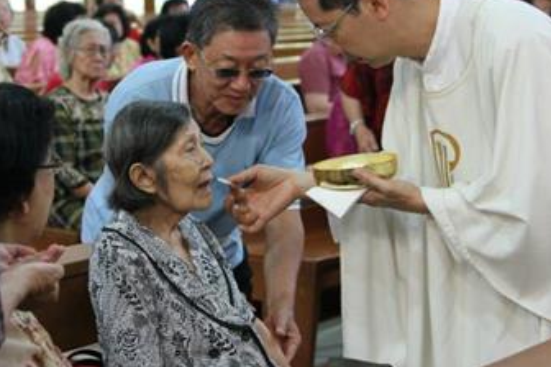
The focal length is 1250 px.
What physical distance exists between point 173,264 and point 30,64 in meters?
5.92

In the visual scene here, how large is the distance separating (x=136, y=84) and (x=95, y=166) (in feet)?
8.22

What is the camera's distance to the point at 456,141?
96.0 inches

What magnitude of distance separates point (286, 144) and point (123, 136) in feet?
1.90

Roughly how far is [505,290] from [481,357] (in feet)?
0.56

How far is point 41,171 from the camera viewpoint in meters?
2.00

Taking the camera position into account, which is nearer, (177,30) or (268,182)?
(268,182)

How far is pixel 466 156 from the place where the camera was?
2428 mm

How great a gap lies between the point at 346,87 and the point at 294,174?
1772 millimetres

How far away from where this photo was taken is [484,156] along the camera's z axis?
2402 mm

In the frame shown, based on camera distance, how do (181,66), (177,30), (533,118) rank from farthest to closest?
(177,30), (181,66), (533,118)

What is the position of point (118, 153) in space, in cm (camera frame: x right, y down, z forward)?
(-32, -6, 256)

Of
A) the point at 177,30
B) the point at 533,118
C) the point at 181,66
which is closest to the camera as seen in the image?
the point at 533,118

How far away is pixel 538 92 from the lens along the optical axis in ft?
7.47

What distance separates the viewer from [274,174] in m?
2.64

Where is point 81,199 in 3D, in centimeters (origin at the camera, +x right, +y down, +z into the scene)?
(-82, 7, 526)

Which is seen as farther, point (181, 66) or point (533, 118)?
point (181, 66)

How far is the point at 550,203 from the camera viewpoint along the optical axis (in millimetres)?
2266

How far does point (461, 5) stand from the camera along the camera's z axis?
238 centimetres

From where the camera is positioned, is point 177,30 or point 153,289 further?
point 177,30

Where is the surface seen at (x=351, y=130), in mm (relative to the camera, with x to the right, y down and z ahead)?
(291, -203, 4773)

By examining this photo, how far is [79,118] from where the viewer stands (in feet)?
18.0

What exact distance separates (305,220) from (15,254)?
3393 mm
